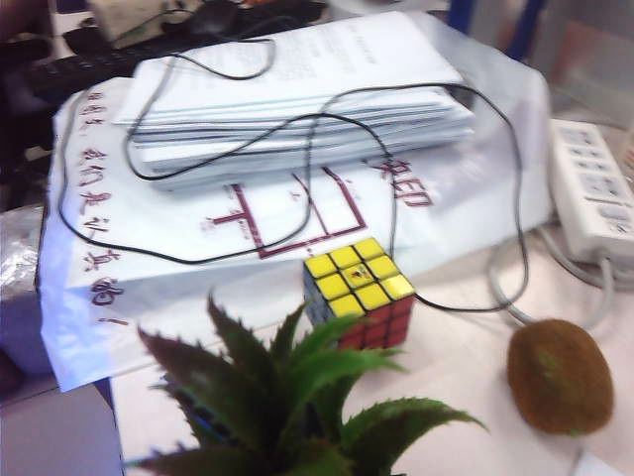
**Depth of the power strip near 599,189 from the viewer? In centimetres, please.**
about 39.1 centimetres

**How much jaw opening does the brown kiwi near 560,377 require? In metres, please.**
about 0.058 metres

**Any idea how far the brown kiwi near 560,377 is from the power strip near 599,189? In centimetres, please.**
about 20.4 centimetres

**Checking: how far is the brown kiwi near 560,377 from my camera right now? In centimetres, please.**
about 26.2 centimetres

